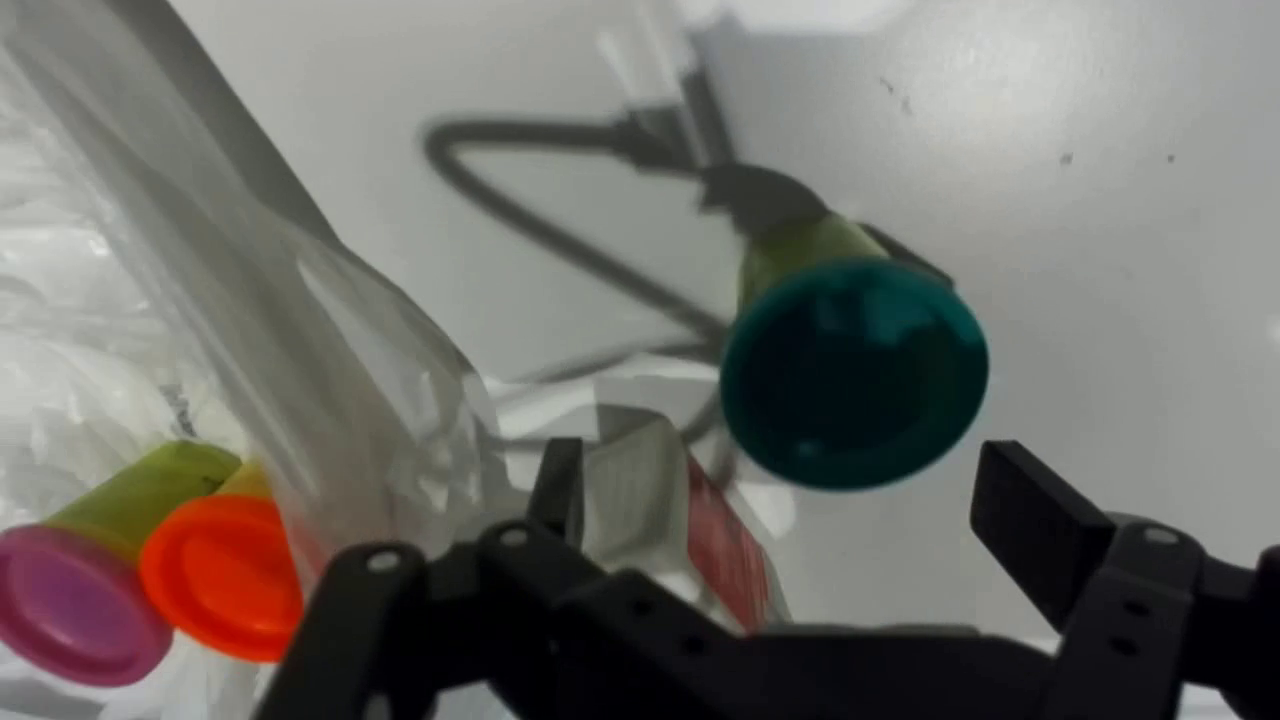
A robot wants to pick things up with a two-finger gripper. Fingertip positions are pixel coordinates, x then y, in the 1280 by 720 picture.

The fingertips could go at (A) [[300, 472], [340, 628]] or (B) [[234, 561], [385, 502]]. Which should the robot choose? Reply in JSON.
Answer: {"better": "B", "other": "slips"}

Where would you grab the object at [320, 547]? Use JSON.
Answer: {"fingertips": [[234, 569], [385, 497]]}

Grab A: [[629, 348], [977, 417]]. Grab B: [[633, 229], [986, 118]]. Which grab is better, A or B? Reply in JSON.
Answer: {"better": "A", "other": "slips"}

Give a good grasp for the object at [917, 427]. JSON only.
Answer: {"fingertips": [[676, 372], [996, 259]]}

